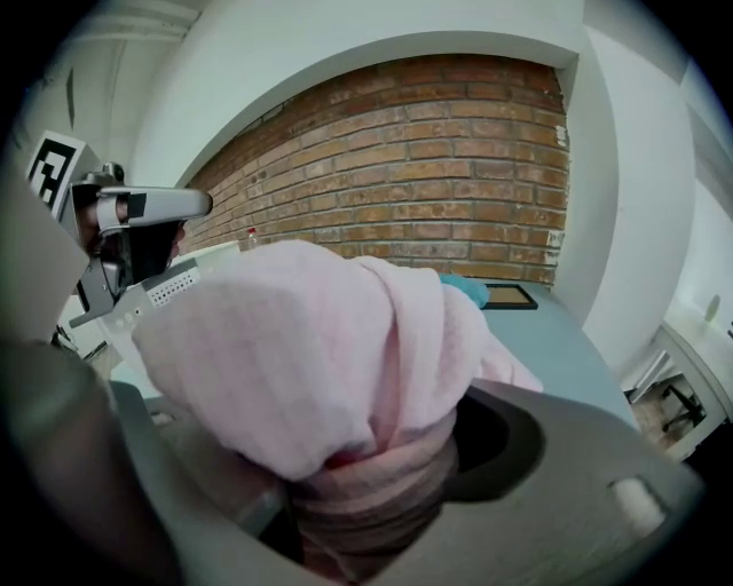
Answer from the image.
- What's the distance to the spot at [485, 185] from the camera position? Reply in plain English.
- Seen from the camera, the spot at [485, 185] lies at a depth of 15.1 in.
- Compute the depth of the spot at [219, 205] in camera coordinates. Reply in plain English.
- The spot at [219, 205] lies at roughly 29.8 in from the camera.
- What distance separates the spot at [255, 159] from the camera? Reply in plain English.
- Along the camera's viewing axis, the spot at [255, 159] is 22.1 in out.
- how far past the spot at [379, 134] is the spot at [266, 148], depth-wise
Reply in plain English.
- The depth of the spot at [266, 148] exceeds that of the spot at [379, 134] by 4.6 in.
